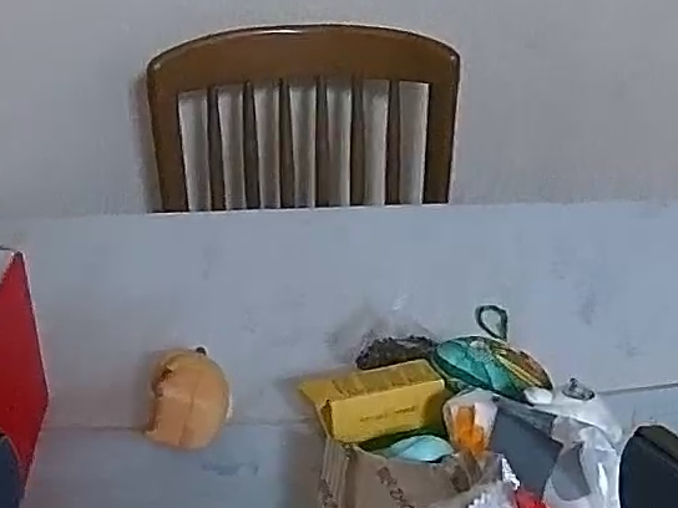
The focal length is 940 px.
Which piece, right or left, would the yellow block seen at [403, 397] land in if the picture were sliced top to bottom at a point between the yellow block seen at [403, 397] and the orange toy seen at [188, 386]?
right
Would shoving the orange toy leftward bring it closer to the middle of the picture?
no
